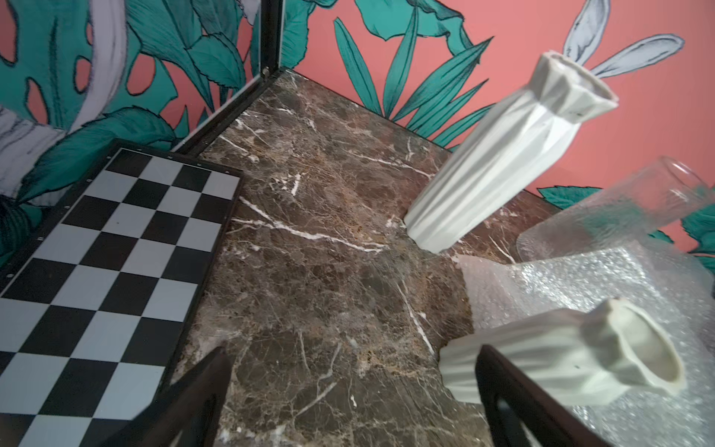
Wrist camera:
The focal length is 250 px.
Operator: Up or down, in the image from the gripper's camera, to point the fingers at the tall white ribbed vase located at (522, 137)?
A. down
B. up
Robot: B. up
Operator: Does the checkerboard located at (100, 291) appear on the right-hand side relative to the gripper?
A. No
B. Yes
Robot: A. No
Operator: Which way is the tall white ribbed vase located at (522, 137), left or right of the gripper jaws?
A. right
B. left
Robot: A. right
Operator: which way to nudge the arm for the short white ribbed vase located at (597, 354), left or right
A. right
B. left
Robot: A. right
Operator: How far should I advance the hand so its fingertips are level with the short white ribbed vase located at (597, 354)?
A. 41 mm
B. 73 mm
Robot: A. 41 mm
Operator: how far till the fingertips are even with the checkerboard located at (100, 291)
A. 208 mm
B. 99 mm
C. 22 mm
D. 47 mm
Robot: B. 99 mm
